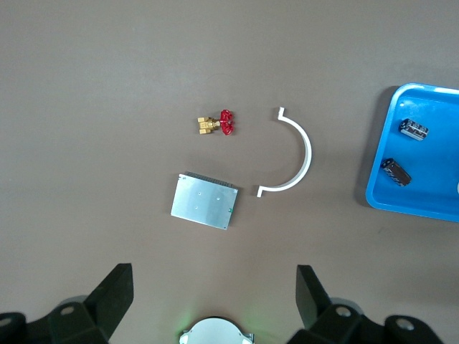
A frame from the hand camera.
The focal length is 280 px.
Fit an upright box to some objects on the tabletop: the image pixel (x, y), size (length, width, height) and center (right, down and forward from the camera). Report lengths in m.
1. brass valve with red handle: [206, 125]; [0.071, 0.049, 0.046]; [-0.030, -0.104, 0.582] m

